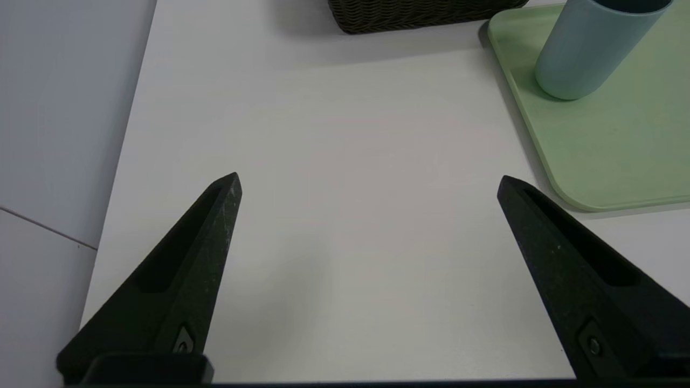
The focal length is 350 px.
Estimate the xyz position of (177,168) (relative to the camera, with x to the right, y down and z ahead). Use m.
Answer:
(-0.174, -0.029, 0.361)

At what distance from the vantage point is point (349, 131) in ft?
1.205

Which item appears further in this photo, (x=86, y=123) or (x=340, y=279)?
(x=86, y=123)

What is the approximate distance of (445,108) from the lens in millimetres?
372

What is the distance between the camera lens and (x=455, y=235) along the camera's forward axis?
30.7 cm

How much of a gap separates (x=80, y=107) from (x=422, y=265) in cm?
36.2

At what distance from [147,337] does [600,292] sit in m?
0.094

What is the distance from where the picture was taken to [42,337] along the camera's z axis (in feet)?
0.896

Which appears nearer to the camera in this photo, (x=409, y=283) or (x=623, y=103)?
(x=409, y=283)

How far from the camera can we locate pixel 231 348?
0.277m

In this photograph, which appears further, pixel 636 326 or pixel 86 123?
pixel 86 123

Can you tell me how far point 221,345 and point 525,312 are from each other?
0.803ft

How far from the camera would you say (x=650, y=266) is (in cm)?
28.3

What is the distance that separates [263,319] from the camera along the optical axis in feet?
0.936

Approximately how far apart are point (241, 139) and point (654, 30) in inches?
19.23

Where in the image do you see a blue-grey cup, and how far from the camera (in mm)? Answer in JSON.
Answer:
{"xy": [590, 45], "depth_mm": 301}

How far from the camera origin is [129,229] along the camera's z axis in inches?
13.08

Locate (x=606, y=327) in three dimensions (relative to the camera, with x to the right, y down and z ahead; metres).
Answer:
(0.057, 0.028, 0.074)
